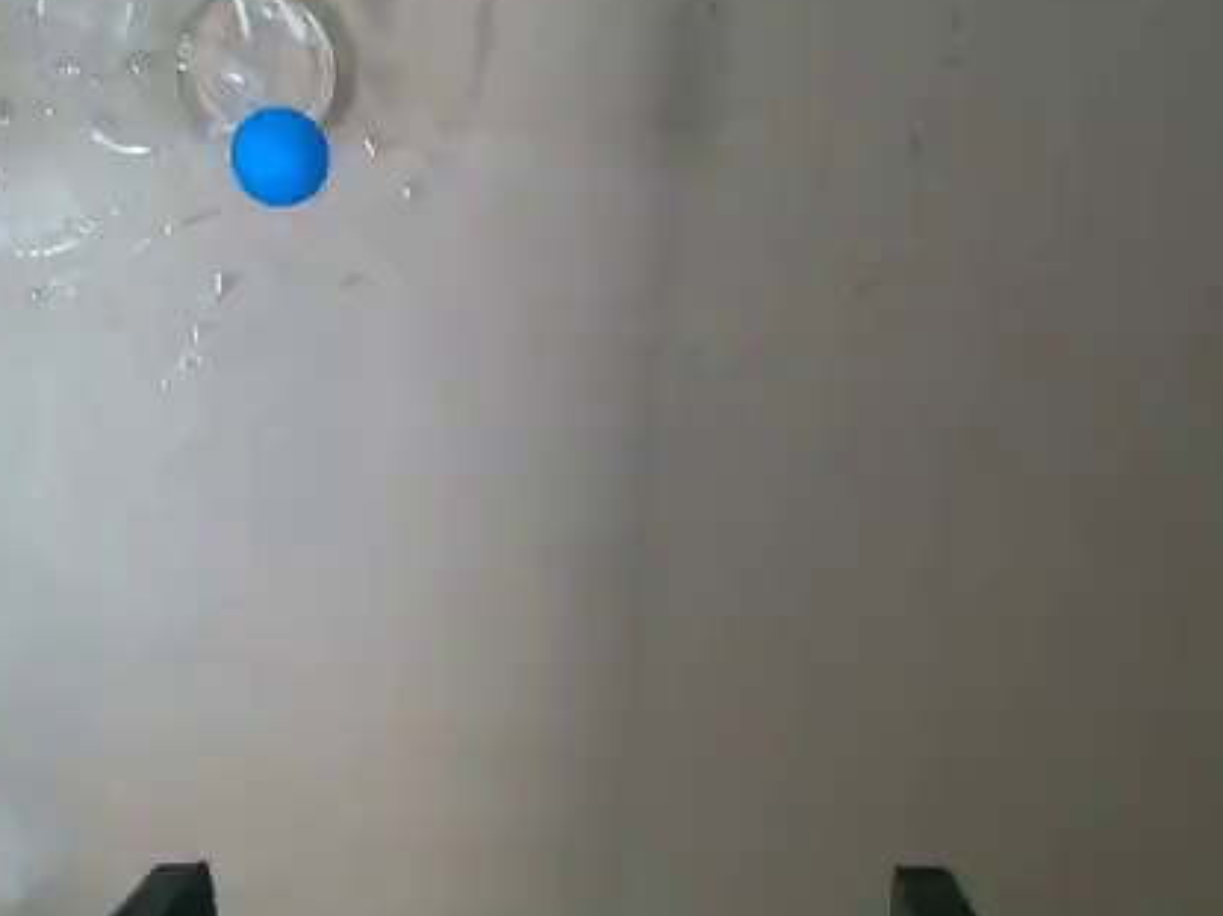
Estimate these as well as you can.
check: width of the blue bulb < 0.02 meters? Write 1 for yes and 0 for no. 0
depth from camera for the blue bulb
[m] 0.39 meters
